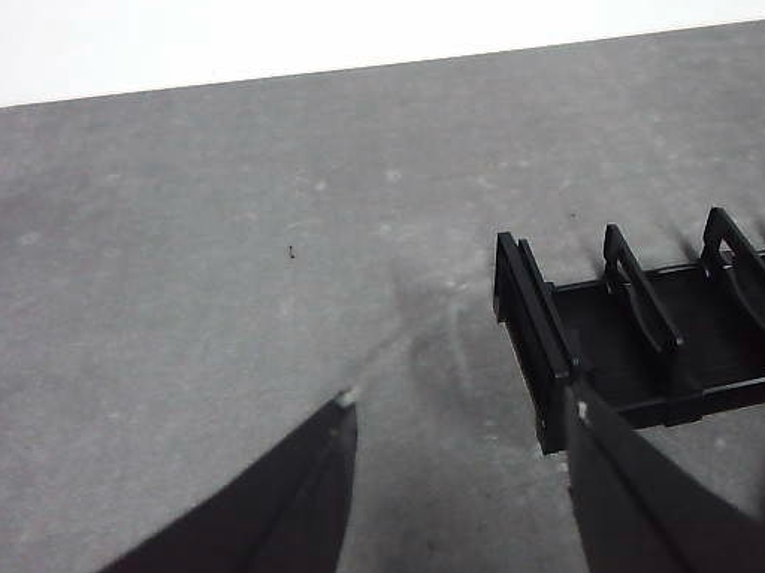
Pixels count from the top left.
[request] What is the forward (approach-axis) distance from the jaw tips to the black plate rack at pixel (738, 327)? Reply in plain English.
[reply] The black plate rack at pixel (738, 327) lies ahead of the gripper tips, along the gripper axis, by 0.315 m.
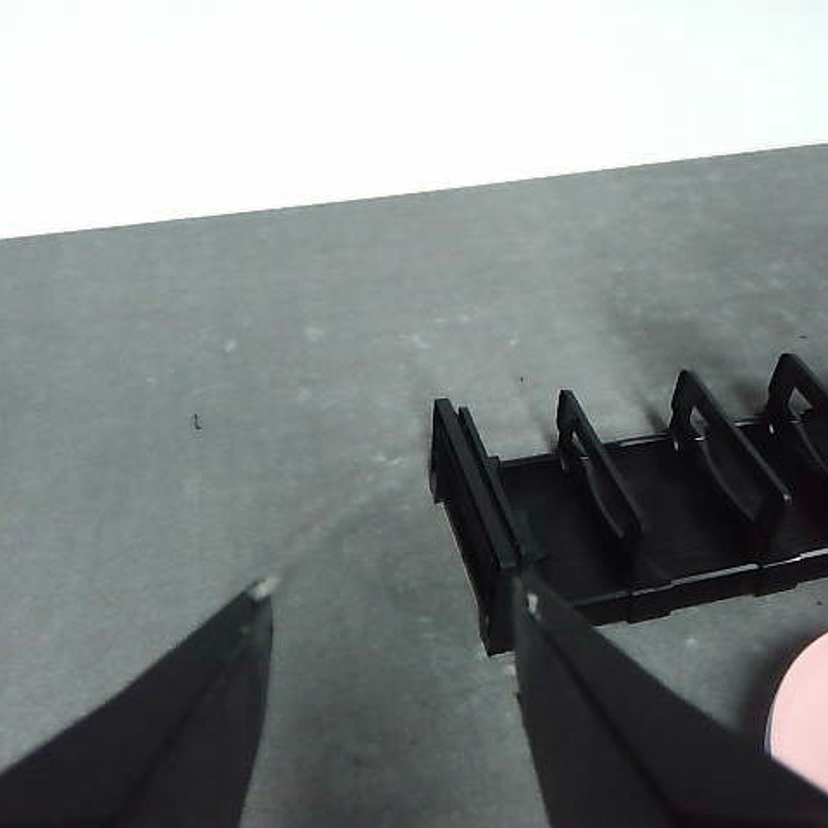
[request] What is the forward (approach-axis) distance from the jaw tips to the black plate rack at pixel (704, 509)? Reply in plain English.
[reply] The black plate rack at pixel (704, 509) lies ahead of the gripper tips, along the gripper axis, by 0.314 m.
